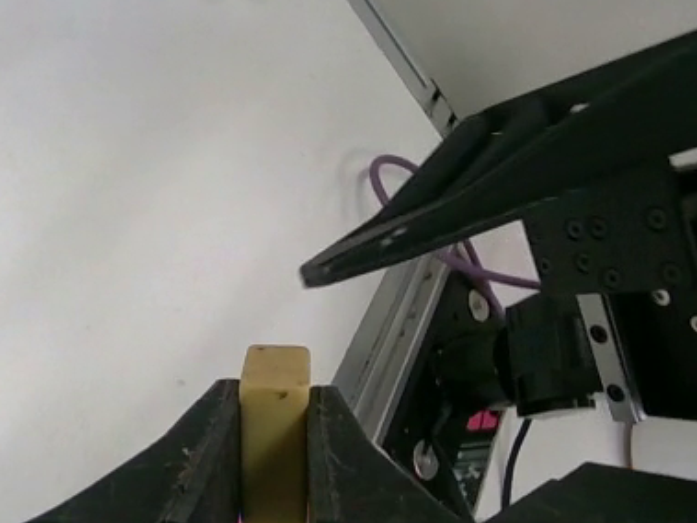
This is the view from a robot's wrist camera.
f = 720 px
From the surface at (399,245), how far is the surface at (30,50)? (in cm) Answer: 29.5 centimetres
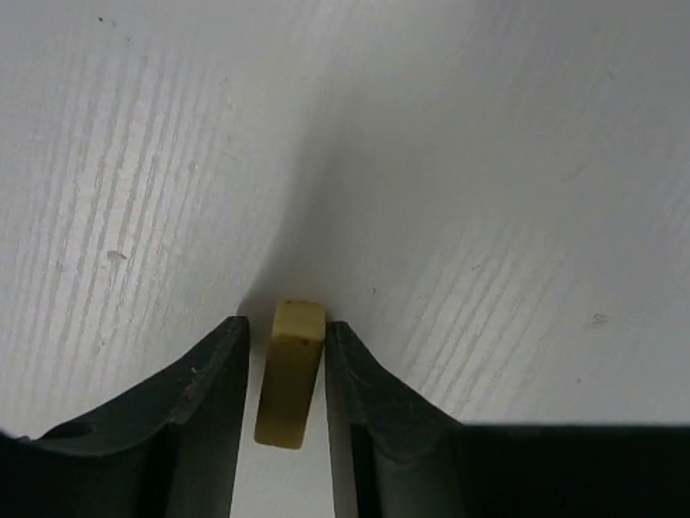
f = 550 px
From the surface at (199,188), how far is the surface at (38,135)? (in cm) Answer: 4.1 centimetres
